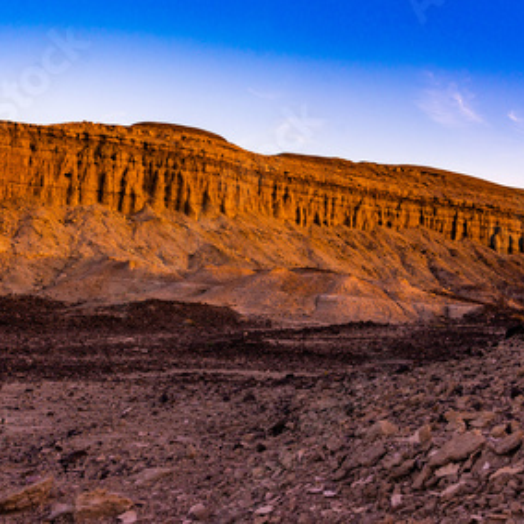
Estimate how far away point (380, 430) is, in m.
6.445
